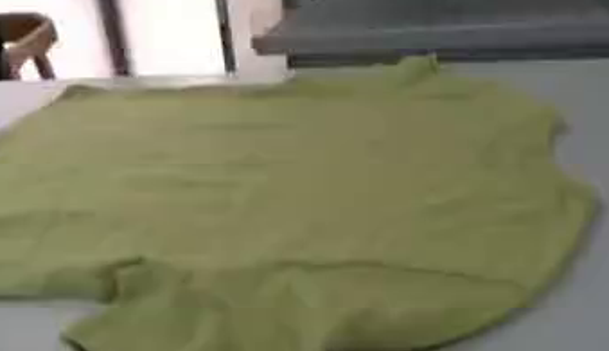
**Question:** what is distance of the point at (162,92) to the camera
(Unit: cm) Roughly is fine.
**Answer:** 68

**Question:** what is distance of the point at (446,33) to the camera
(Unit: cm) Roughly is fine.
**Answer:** 118

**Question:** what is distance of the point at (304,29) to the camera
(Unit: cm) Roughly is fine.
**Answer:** 130

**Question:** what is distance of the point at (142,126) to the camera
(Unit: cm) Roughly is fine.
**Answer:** 57

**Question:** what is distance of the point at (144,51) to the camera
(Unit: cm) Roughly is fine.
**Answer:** 203

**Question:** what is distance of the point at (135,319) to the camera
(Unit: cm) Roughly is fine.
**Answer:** 28

